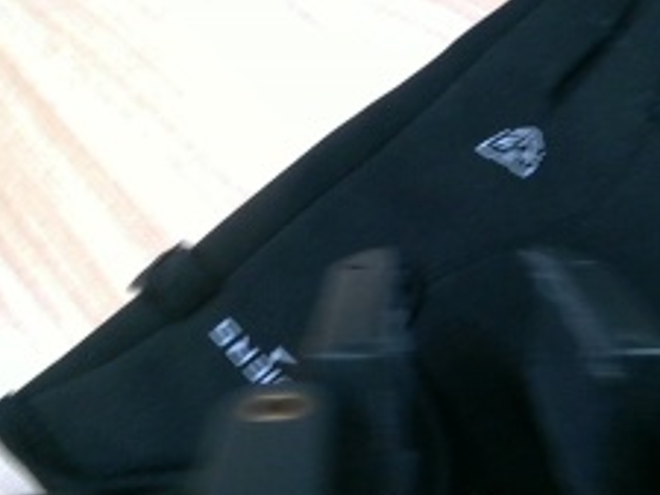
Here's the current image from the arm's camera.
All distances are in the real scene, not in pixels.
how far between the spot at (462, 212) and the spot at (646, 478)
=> Approximately 7.4cm
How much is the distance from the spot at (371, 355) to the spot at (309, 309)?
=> Approximately 5.2cm
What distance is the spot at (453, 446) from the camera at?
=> Approximately 9.7cm
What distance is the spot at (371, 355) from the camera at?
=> Approximately 7.3cm
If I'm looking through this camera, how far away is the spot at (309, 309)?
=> Approximately 12.5cm
